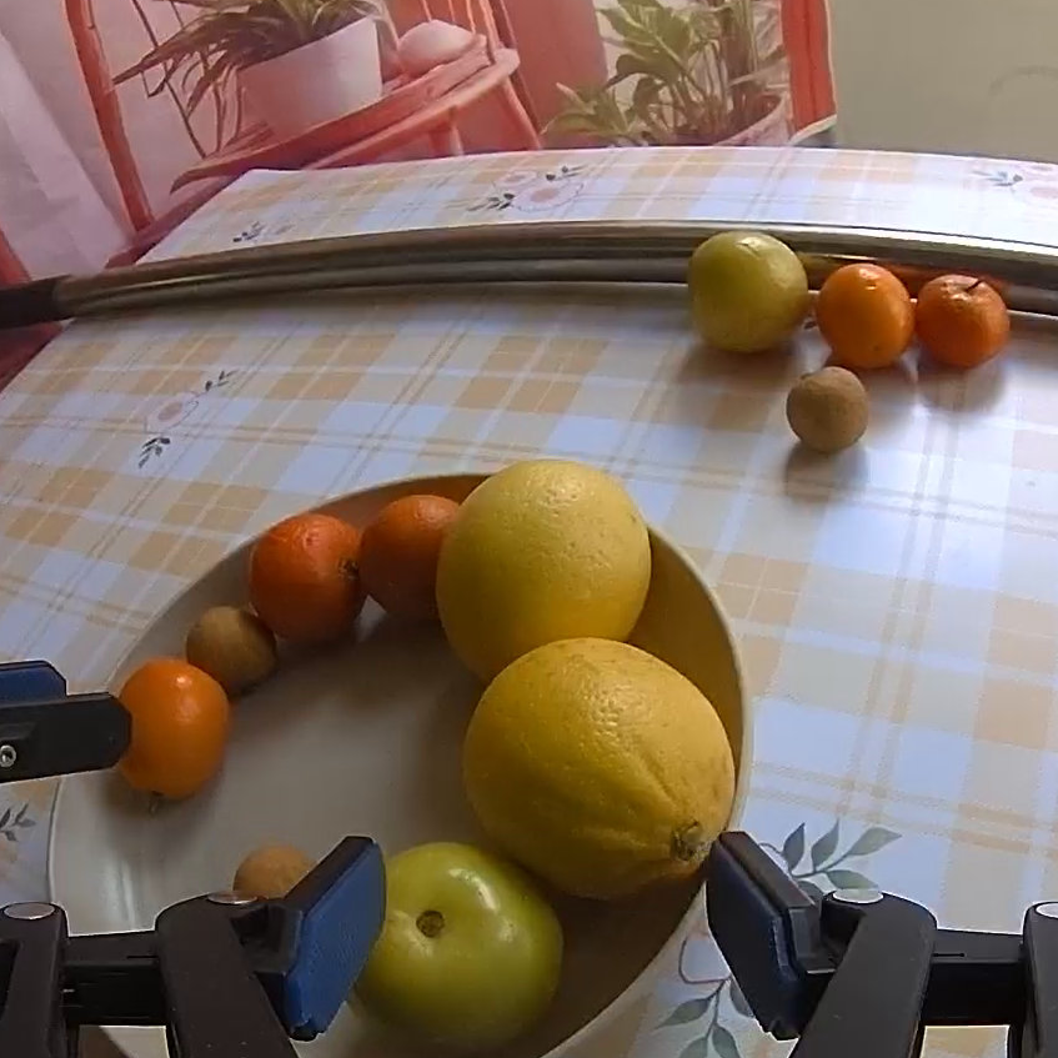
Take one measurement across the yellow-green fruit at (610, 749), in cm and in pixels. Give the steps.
True size ≈ 5.2 cm
Edges: (531, 870), (667, 665)
Size in pixels = √((667 - 531)² + (870 - 665)²) = 246 px
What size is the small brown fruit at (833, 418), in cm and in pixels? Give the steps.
True size ≈ 2.6 cm
Edges: (810, 373), (847, 446)
Size in pixels = √((847 - 810)² + (446 - 373)²) = 82 px
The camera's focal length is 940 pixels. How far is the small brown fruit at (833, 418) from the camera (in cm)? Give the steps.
Depth = focal length × true size / size in pixels = 940 × 2.6 / 82 = 29.8 cm
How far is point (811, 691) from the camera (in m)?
0.24
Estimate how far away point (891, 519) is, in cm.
27.2
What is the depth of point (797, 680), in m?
0.25
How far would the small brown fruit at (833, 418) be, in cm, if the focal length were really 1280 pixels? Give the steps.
Depth = focal length × true size / size in pixels = 1280 × 2.6 / 82 = 40.6 cm
